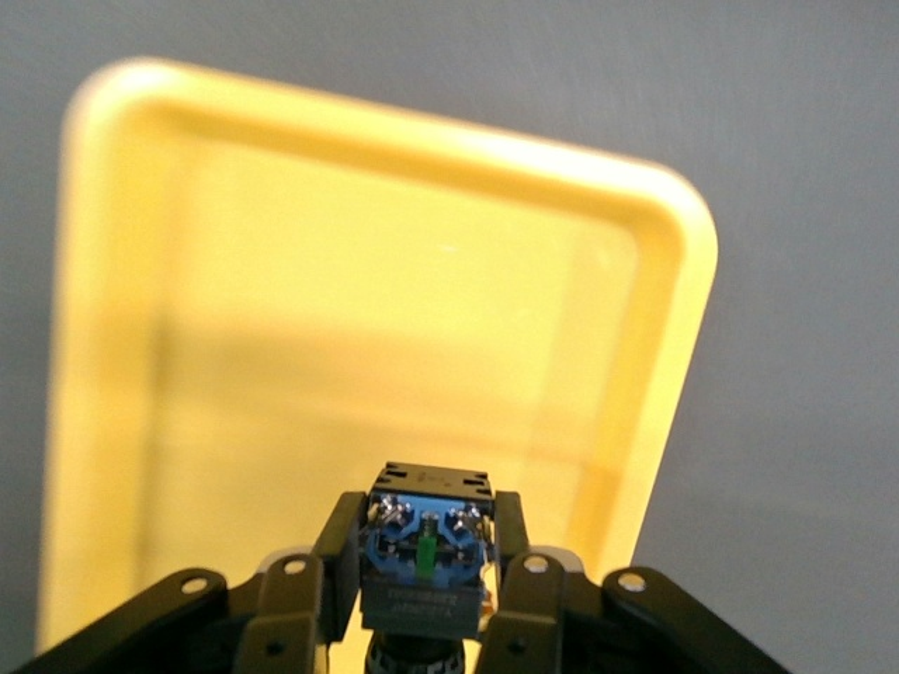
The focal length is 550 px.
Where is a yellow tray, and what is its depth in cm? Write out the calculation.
Pixel: (316, 287)
Edges: (55, 350), (681, 383)
Size in the image = sqrt((681 - 55)^2 + (383 - 350)^2) = 627 px
Actual size: about 26.8 cm
Depth = focal length * actual size / size in the image = 550 * 26.8 / 627 = 23.5 cm
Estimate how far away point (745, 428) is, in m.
0.26
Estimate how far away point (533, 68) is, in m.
0.23
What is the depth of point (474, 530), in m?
0.15
